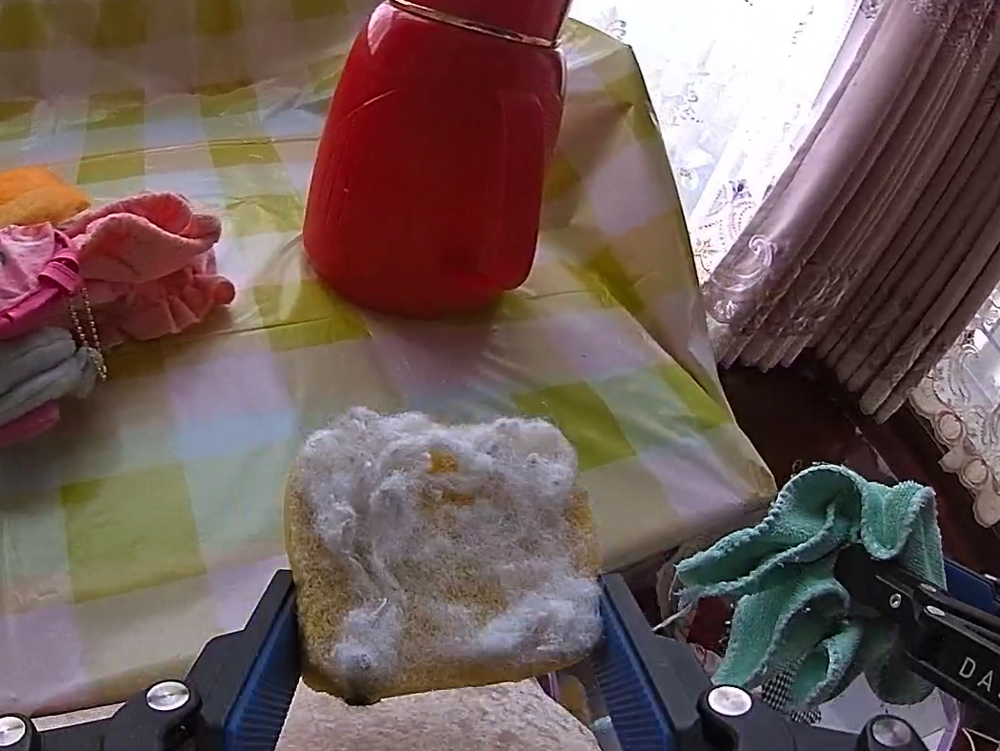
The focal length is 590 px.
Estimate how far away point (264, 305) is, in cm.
31.1
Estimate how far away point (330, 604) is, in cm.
10.1
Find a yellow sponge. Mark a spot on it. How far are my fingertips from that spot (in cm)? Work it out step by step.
Where the fingertips would meet: at (444, 585), depth ≈ 13.1 cm
Yellow sponge: at (443, 554), depth ≈ 10.8 cm
Forward = object depth − fingertip depth = 10.8 − 13.1 = -2.3 cm
Right of the fingertips ≈ 0.0 cm
Down from the fingertips ≈ -1.2 cm
Distance = √(forward² + right² + down²) = √((-2.3)² + 0.0² + (-1.2)²) = 2.6 cm
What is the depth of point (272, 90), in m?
0.491
